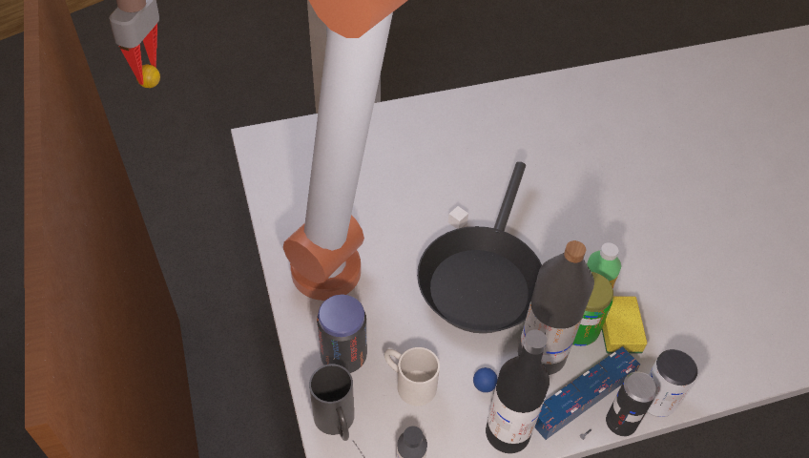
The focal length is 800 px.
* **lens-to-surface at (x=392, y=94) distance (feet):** 9.5
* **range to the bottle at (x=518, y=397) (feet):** 3.8
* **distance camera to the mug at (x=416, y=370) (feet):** 4.6
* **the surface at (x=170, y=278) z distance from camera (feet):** 7.8
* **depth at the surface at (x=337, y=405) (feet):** 4.1
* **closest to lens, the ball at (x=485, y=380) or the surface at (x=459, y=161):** ball at (x=485, y=380)
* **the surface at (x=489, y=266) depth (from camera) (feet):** 5.1
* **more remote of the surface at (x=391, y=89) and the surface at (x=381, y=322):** surface at (x=391, y=89)
